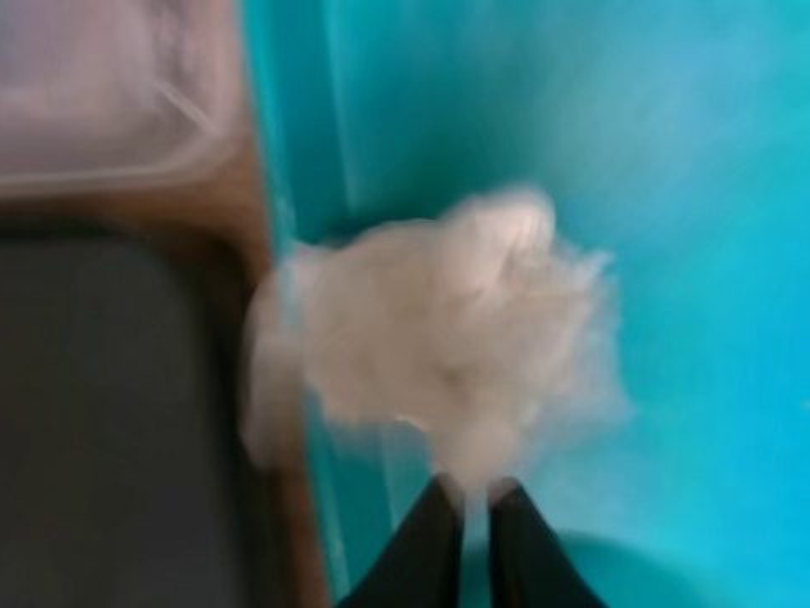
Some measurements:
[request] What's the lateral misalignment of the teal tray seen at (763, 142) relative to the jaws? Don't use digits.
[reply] Right: three inches.
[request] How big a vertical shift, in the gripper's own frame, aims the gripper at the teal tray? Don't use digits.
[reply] Up: two inches.
